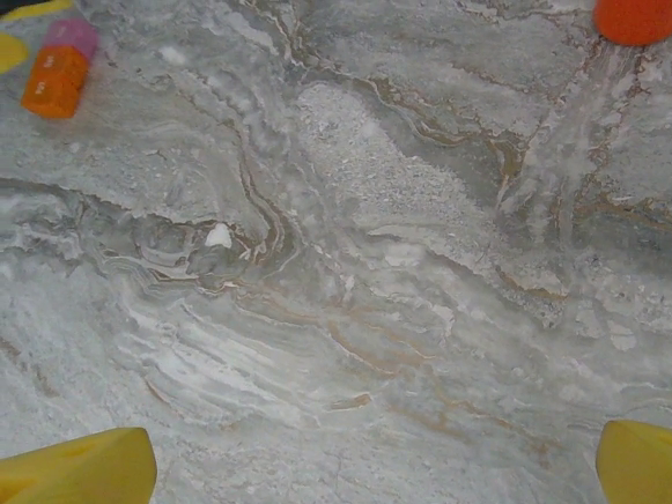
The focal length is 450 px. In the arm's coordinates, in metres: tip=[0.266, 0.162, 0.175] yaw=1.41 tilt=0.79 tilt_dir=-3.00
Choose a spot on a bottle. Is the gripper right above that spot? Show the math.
Bottle: pixel (630, 21)
Where the gripper would land: (463, 428)
Gap right in the image ≈ 0.113 m
Gap up in the image ≈ 0.215 m
Image right, in the arm's axes = (cos(yaw), sin(yaw)) = (cos(1.41), sin(1.41)) = (0.160, 0.987)
Image up, in the arm's axes = (-sin(yaw), cos(yaw)) = (-0.987, 0.160)
Move = gap right × image right + gap up × image up = 0.113 × (0.160, 0.987) + 0.215 × (-0.987, 0.160) = (-0.194, 0.146) m
Goal = tip + move = (0.266, 0.162) + (-0.194, 0.146) = (0.072, 0.308) m
Length of the move = √((-0.194)² + 0.146²) = 0.243 m
Lined up (within 0.02 m)? 0.243 ≥ 0.02, so no
